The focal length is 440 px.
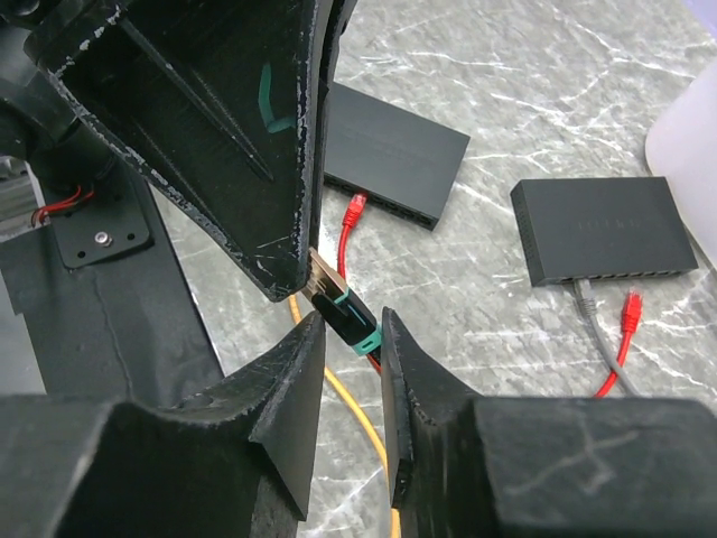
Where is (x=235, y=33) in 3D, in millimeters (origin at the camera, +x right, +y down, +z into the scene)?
(-33, -58, 109)

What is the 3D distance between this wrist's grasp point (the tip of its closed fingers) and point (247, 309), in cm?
24.1

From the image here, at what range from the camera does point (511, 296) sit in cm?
40.3

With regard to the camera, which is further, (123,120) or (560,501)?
(123,120)

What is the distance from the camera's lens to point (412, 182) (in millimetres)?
403

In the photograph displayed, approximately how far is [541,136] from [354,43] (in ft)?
0.75

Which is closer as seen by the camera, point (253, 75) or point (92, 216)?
point (253, 75)

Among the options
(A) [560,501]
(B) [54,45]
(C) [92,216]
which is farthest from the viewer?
(C) [92,216]

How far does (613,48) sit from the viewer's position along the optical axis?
21.00 inches

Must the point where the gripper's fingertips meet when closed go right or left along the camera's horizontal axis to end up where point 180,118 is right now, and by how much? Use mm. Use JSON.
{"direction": "left", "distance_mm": 44}

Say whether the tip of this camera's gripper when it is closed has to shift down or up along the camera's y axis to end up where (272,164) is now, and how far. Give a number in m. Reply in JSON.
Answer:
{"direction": "up", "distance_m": 0.046}

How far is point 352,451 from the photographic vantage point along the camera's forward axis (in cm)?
34.1

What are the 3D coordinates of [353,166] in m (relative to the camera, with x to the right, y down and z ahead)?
(-0.013, -0.091, 0.402)

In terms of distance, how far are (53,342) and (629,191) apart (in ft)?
1.72

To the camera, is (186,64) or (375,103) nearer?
(186,64)

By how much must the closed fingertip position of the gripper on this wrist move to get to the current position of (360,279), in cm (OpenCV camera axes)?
(-0.1, -0.7, 24.2)

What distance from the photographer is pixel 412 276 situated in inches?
15.66

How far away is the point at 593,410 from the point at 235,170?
0.11m

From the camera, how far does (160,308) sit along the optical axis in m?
0.36

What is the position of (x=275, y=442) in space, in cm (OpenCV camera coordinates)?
(-1.5, 2.8, 7.1)

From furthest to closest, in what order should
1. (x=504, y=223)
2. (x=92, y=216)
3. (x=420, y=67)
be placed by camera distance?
(x=420, y=67), (x=504, y=223), (x=92, y=216)

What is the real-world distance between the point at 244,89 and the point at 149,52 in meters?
0.02

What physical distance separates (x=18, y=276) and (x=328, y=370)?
0.26 meters

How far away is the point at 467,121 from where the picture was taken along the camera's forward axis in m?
0.47

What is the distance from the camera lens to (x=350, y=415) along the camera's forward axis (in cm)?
35.1

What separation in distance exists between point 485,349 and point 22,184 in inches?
16.90

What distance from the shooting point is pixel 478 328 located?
1.275 ft
